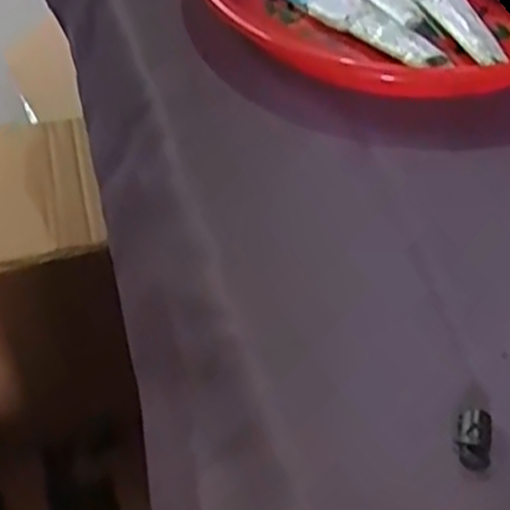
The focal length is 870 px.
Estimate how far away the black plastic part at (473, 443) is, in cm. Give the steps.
Edge pixels: (476, 407), (470, 470)
Physical span ~ 2.3 cm
Apparent span = sqrt((476 - 470)**2 + (470 - 407)**2) = 63 px
Distance from the camera = focal length * physical span / apparent span = 870 * 2.3 / 63 = 31.8 cm
